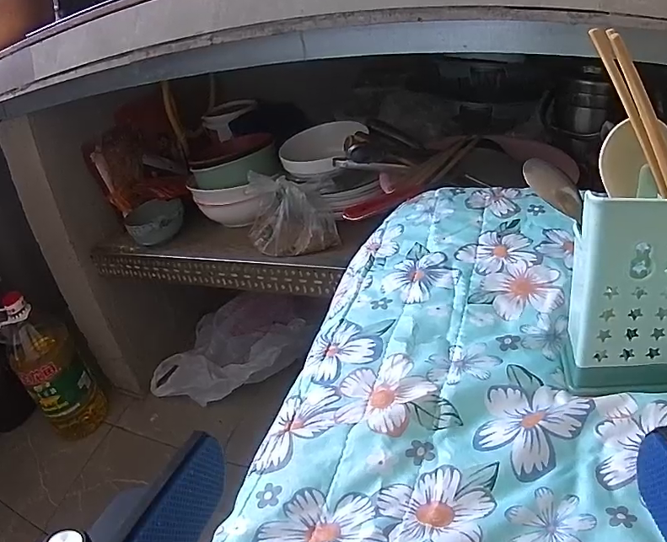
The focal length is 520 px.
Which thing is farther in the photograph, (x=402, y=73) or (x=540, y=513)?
(x=402, y=73)

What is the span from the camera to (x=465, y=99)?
83.3cm

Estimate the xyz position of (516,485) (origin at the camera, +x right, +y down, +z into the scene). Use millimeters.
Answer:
(101, 122, 263)

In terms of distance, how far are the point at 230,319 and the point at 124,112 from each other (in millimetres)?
514

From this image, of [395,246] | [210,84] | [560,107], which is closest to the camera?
[395,246]

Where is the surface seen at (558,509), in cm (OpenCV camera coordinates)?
(12.0, 13.3, 24.5)

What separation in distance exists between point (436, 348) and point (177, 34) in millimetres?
436

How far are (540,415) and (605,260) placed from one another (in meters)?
0.10

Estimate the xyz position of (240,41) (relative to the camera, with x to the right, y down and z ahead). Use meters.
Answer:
(-0.109, -0.248, 0.522)

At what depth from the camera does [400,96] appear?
87.4 cm

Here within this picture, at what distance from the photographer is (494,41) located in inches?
17.52

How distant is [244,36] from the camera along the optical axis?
0.49 meters

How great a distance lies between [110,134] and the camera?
3.121 ft

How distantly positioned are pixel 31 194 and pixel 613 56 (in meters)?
0.97

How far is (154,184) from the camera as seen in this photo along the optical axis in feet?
3.13

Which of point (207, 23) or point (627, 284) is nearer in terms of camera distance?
point (627, 284)

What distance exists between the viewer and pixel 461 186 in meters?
0.66

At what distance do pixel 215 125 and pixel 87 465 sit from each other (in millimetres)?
778

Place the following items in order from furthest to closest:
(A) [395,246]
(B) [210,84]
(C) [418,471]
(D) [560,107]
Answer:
(B) [210,84] > (D) [560,107] > (A) [395,246] > (C) [418,471]

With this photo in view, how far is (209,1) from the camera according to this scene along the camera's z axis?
48.5 cm

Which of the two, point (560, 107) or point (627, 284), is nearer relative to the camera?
point (627, 284)

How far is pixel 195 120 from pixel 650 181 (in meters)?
1.05

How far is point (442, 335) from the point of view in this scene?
37.2 cm
